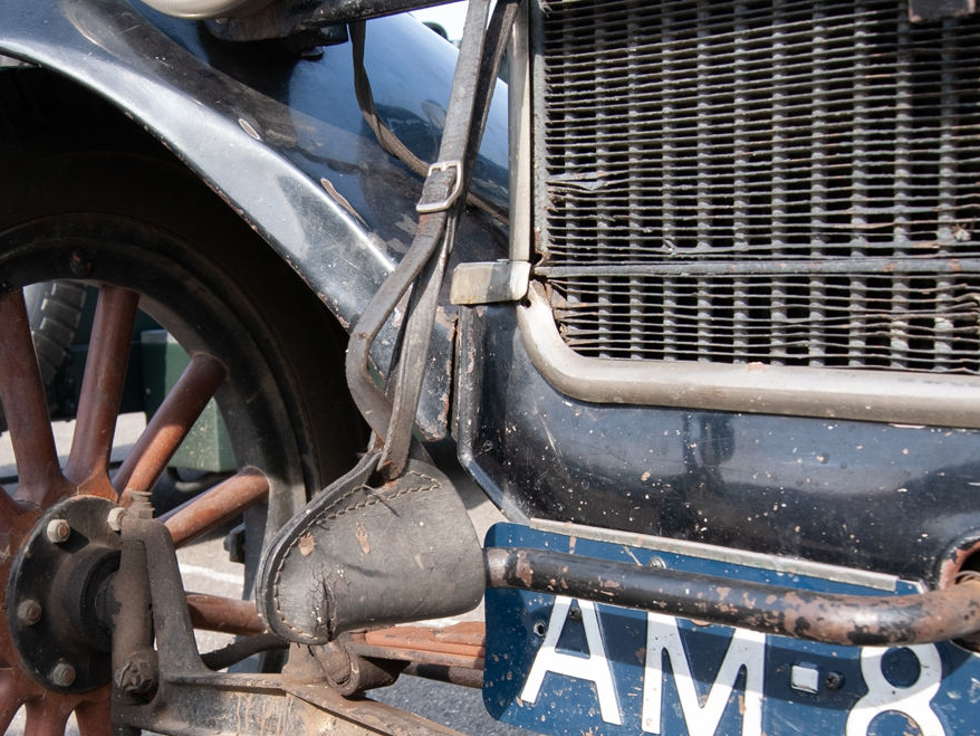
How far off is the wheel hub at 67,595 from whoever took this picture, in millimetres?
around 1745 millimetres
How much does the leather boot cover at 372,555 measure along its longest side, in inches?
around 5.9 inches
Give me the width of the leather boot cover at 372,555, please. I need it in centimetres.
around 10.2 centimetres
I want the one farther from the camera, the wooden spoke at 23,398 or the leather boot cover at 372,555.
the wooden spoke
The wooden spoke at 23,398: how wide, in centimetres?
around 3.8 centimetres
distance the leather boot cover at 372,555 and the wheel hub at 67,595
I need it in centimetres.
around 44.0 centimetres
